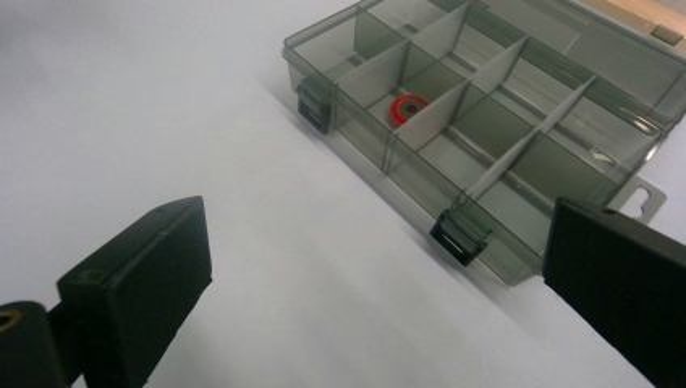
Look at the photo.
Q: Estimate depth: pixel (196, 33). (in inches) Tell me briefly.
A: Pixel (196, 33) is at a depth of 11.1 inches.
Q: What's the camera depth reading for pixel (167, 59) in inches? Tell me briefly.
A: The camera is separated from pixel (167, 59) by 10.5 inches.
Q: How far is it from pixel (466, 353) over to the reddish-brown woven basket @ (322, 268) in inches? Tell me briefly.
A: I don't see any reddish-brown woven basket in this image.
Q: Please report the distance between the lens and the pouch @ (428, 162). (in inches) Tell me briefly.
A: I don't see any pouch in this image.
